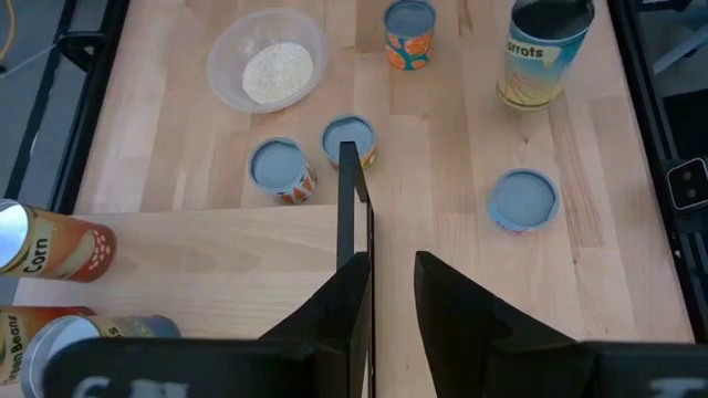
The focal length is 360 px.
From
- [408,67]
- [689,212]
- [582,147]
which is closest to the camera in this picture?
[689,212]

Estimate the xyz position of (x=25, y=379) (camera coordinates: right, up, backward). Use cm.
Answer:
(-24.8, -13.2, -26.6)

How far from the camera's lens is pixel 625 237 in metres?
0.371

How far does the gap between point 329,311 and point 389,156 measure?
0.378 meters

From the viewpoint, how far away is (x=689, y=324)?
0.341 meters

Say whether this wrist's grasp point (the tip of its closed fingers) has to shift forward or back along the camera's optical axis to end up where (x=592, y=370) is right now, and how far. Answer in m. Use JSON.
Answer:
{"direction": "back", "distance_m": 0.074}

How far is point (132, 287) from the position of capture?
0.383m

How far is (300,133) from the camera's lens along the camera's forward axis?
1.521 ft

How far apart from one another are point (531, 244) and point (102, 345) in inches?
16.03

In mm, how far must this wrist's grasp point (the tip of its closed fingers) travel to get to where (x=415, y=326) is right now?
290

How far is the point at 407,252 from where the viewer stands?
1.303 ft

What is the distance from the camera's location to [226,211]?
39.3 cm

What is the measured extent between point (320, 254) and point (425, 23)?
0.968ft

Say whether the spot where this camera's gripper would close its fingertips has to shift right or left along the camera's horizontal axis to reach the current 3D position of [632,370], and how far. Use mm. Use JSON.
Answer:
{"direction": "right", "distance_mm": 17}

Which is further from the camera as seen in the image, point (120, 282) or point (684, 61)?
point (684, 61)

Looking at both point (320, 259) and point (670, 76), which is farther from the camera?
point (670, 76)

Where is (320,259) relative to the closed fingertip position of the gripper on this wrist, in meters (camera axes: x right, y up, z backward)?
(-0.048, -0.038, -0.254)

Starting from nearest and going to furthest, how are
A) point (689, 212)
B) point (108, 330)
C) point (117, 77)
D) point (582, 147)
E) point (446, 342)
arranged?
point (446, 342) → point (108, 330) → point (689, 212) → point (582, 147) → point (117, 77)

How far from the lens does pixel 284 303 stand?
0.355m

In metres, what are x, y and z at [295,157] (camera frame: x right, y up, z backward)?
(-0.068, 0.050, -0.395)

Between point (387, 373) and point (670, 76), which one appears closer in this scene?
point (387, 373)

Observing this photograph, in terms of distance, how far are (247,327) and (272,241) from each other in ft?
0.290

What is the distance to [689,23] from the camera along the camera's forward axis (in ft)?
3.637

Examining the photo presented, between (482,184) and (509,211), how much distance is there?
0.171ft

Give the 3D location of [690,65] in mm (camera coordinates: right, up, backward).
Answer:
(1064, 437, -1132)

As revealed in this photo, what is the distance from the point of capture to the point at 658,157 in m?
0.385

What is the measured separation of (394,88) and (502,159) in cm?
16.3
